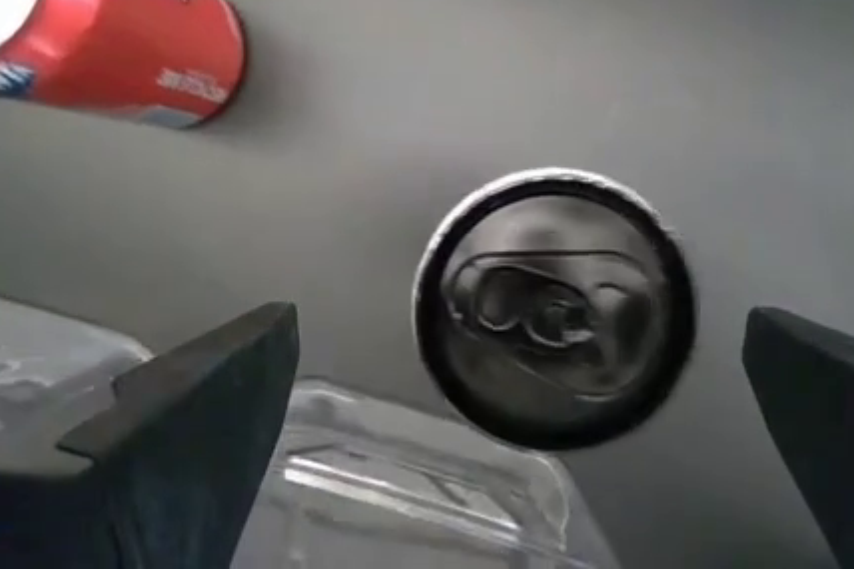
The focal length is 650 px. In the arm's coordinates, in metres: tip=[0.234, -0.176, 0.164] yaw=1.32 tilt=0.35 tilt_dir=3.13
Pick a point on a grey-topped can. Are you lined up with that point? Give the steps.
Grey-topped can: pixel (555, 308)
Where the gripper would land: (524, 308)
Error right in the image ≈ 0.006 m
Error up in the image ≈ 0.000 m
Image right, in the arm's axes = (cos(yaw), sin(yaw)) = (cos(1.32), sin(1.32)) = (0.248, 0.969)
Image up, in the arm's axes = (-sin(yaw), cos(yaw)) = (-0.969, 0.248)
Move = error right * image right + error up * image up = 0.006 * (0.248, 0.969) + 0.000 * (-0.969, 0.248) = (0.001, 0.006) m
New position = tip + move = (0.234, -0.176) + (0.001, 0.006) = (0.235, -0.170) m
Length of the move = sqrt(0.001^2 + 0.006^2) = 0.006 m
Lined up (within 0.02 m)? 0.006 < 0.02, so yes
